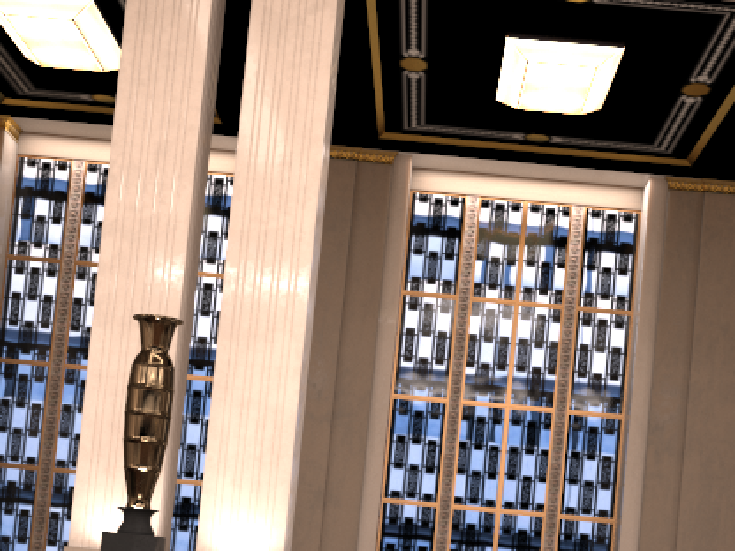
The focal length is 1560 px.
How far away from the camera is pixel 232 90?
18.0 metres

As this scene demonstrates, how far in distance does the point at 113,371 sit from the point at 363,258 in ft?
24.1

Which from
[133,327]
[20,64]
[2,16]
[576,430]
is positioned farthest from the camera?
[576,430]

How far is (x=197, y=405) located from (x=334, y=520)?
95.0 inches

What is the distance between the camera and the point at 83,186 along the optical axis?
20492 millimetres

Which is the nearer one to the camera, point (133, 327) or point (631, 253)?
point (133, 327)

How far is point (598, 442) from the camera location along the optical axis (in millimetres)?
19653

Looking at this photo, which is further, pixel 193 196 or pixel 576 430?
pixel 576 430

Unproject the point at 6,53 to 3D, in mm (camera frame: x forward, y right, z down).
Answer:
(18017, -4038, -2441)

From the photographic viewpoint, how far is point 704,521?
18.8 meters

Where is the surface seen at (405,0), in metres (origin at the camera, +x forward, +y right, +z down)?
(15.16, 0.37, -2.56)

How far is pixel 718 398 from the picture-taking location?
19065mm

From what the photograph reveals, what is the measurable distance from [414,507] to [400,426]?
105 centimetres

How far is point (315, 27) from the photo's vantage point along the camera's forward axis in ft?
42.9

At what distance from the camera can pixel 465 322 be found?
65.6 feet

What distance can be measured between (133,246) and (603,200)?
29.4ft

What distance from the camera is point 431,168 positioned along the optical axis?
20.4m

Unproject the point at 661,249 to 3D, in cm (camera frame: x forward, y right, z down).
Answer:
(1951, 367, -31)

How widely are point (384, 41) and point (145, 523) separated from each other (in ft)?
22.8

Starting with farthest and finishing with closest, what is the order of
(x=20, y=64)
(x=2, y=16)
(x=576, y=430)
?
(x=576, y=430) → (x=20, y=64) → (x=2, y=16)

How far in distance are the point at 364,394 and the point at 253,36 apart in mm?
7103

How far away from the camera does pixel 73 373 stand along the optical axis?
20.0 m

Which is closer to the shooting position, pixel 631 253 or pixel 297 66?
pixel 297 66
